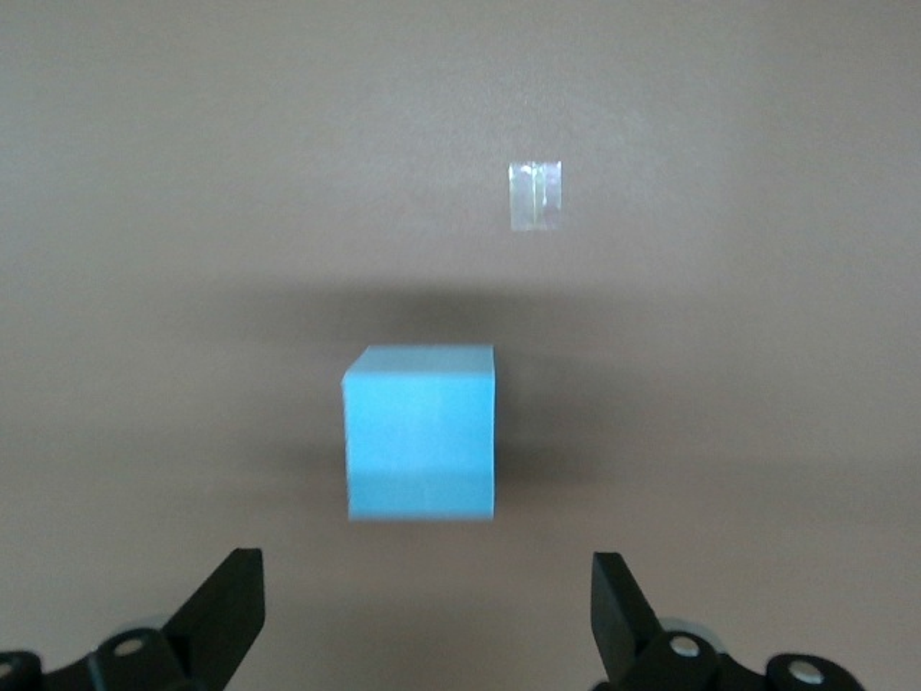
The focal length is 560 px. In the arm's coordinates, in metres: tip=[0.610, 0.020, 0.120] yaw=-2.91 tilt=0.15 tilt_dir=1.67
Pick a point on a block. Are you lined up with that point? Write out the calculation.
Block: pixel (420, 432)
Spot straight below the gripper: (442, 463)
Error right in the image ≈ -0.008 m
Error up in the image ≈ 0.013 m
Image right, in the arm's axes = (cos(yaw), sin(yaw)) = (cos(-2.91), sin(-2.91)) = (-0.973, -0.230)
Image up, in the arm's axes = (-sin(yaw), cos(yaw)) = (0.230, -0.973)
Move = error right × image right + error up × image up = -0.008 × (-0.973, -0.230) + 0.013 × (0.230, -0.973) = (0.011, -0.011) m
New position = tip + move = (0.610, 0.020) + (0.011, -0.011) = (0.621, 0.009) m
Distance to move = √(0.011² + (-0.011)²) = 0.016 m
Lined up (within 0.02 m)? 0.016 < 0.02, so yes
